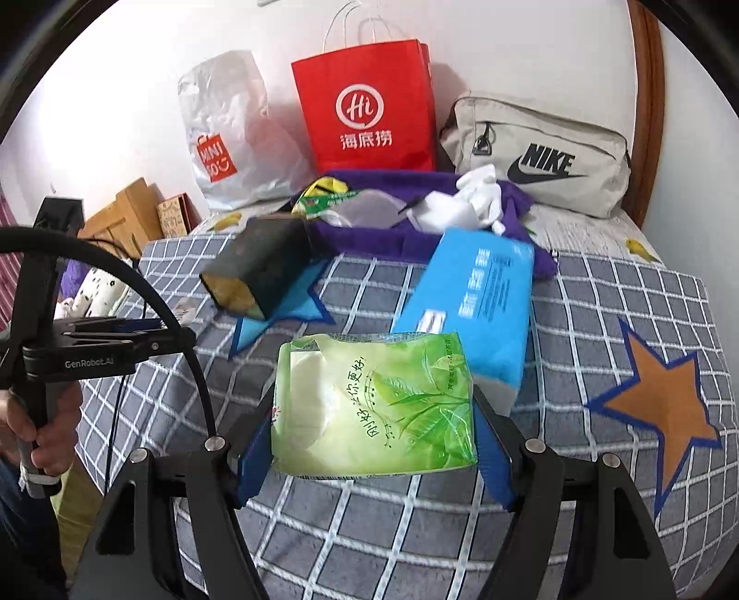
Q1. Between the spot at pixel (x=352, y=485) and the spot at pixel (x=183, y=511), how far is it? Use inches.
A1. 5.7

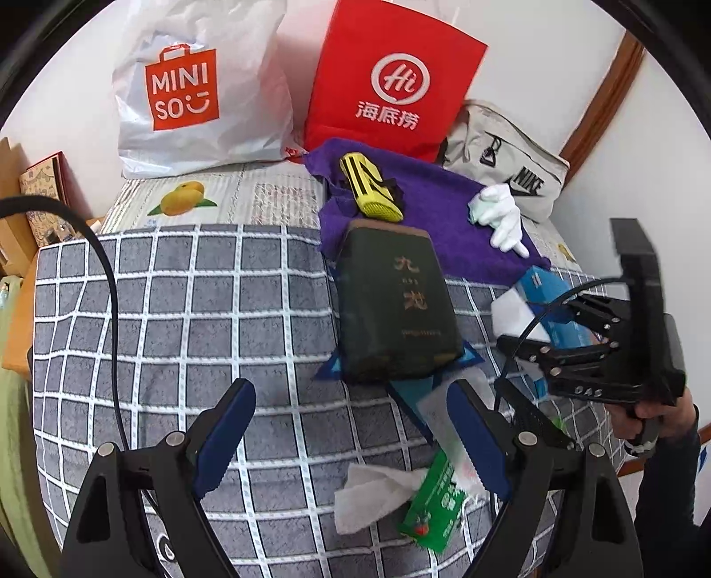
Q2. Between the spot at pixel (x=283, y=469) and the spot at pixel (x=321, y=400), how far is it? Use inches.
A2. 2.4

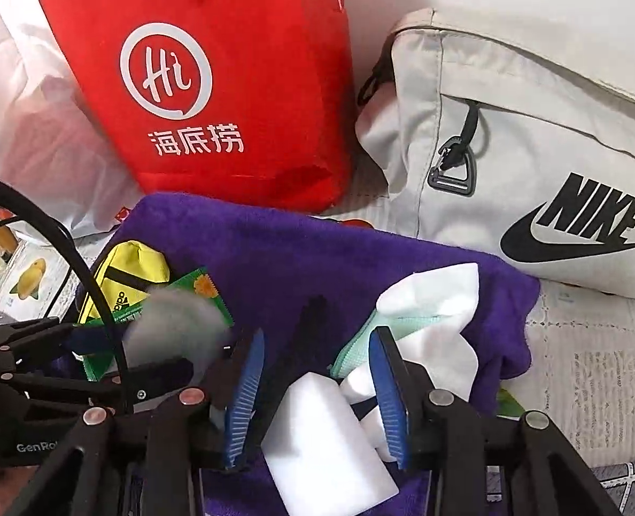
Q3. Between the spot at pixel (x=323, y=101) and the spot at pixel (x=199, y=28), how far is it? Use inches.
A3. 3.9

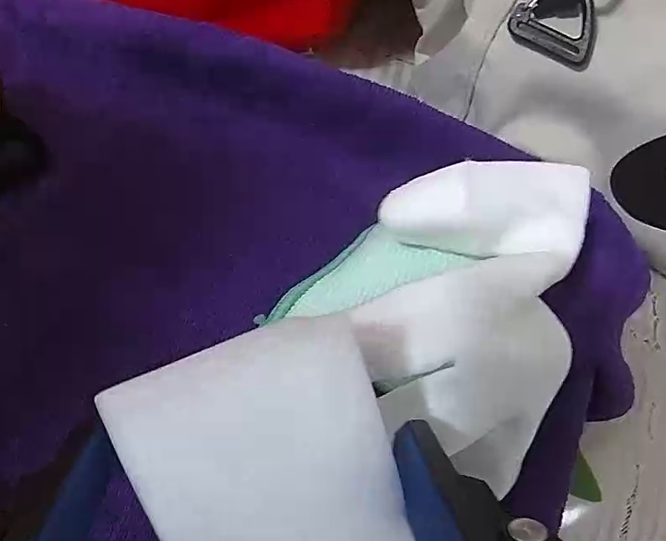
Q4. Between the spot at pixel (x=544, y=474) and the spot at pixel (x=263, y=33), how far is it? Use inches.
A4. 8.4

